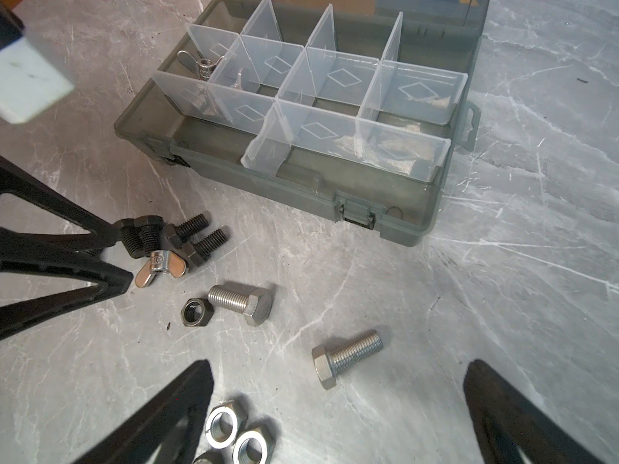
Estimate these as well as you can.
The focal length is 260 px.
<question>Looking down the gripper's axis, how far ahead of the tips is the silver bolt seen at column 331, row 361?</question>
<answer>6.0cm.</answer>
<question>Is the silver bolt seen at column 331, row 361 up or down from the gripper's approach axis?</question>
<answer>Down.</answer>
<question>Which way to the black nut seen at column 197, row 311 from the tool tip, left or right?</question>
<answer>Left.</answer>
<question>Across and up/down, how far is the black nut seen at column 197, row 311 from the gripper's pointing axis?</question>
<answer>Left by 11.7cm, then down by 7.4cm.</answer>
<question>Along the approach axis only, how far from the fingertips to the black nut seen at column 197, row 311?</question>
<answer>10.6cm.</answer>
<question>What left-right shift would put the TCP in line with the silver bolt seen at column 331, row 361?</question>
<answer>Left by 0.2cm.</answer>
